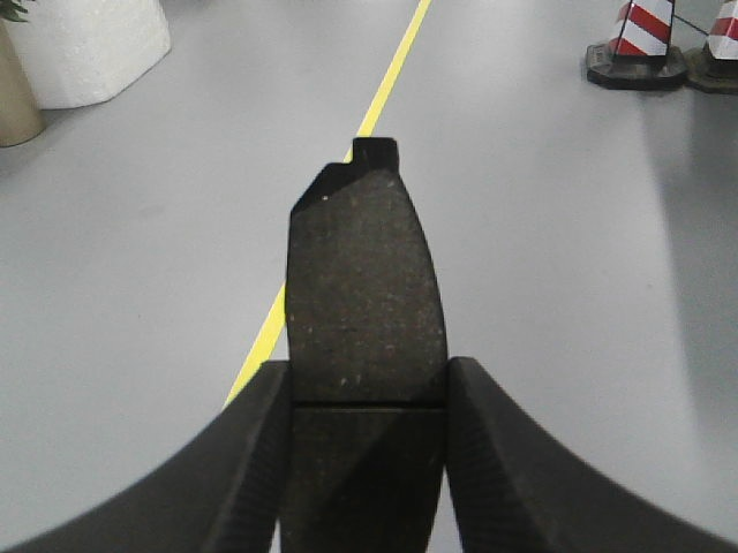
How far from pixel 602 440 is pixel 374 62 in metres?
1.977

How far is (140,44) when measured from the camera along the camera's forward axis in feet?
8.675

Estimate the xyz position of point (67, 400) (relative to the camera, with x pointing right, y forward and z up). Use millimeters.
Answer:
(-711, 1359, -334)

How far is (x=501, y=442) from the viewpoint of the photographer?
94 millimetres

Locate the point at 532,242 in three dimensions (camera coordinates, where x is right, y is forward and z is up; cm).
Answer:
(46.5, 161.8, 4.8)

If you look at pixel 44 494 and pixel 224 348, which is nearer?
pixel 44 494

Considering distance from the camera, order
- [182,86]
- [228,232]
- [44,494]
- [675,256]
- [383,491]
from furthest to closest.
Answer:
[182,86] > [228,232] > [675,256] > [44,494] > [383,491]

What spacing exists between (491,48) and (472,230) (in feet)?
4.273

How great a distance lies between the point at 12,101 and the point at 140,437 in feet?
5.284

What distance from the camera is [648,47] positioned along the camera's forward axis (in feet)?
7.185

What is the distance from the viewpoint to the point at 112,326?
1520 millimetres

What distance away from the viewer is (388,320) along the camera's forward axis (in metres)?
0.128

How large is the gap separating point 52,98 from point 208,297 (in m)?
1.495

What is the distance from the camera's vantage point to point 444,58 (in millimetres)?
2586

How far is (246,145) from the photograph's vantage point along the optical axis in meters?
2.159

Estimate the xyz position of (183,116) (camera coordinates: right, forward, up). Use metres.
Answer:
(-0.764, 2.374, 0.593)

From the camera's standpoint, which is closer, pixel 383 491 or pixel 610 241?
pixel 383 491

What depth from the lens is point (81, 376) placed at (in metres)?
1.407

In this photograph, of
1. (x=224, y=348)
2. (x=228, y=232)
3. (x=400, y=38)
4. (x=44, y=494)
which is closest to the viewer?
(x=44, y=494)

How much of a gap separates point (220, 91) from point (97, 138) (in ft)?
1.815

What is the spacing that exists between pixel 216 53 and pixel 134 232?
1.406m

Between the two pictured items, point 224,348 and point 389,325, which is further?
point 224,348

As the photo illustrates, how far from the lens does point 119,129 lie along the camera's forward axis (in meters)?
2.349
